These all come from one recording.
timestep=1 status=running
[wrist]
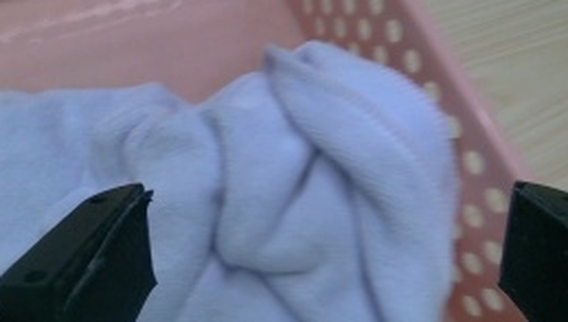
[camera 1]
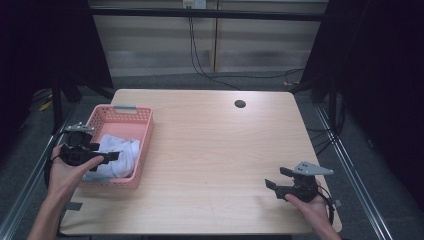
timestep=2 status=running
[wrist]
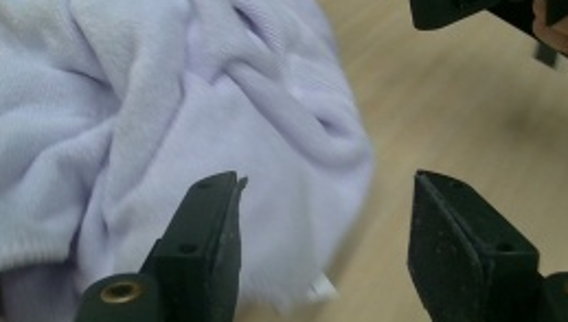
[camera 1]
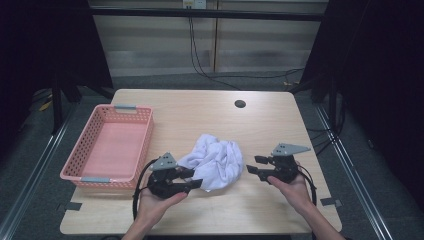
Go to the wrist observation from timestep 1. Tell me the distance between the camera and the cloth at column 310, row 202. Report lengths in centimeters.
Roughly 16.6 cm.

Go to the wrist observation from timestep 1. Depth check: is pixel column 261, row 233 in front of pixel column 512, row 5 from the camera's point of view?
Yes.

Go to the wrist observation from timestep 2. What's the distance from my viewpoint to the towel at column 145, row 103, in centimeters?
Roughly 17.2 cm.

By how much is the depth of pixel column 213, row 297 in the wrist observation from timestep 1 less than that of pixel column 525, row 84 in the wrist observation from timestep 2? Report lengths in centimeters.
21.3 cm.

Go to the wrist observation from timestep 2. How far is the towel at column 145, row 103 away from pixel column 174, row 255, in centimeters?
Roughly 11.5 cm.

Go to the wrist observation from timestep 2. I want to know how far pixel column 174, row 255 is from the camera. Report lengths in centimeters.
Roughly 6.7 cm.

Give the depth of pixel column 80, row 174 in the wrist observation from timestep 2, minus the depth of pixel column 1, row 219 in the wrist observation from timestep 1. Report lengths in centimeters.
-2.7 cm.

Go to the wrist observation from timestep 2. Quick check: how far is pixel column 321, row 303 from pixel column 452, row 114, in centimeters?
Roughly 18.7 cm.

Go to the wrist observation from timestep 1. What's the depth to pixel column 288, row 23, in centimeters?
Roughly 26.7 cm.

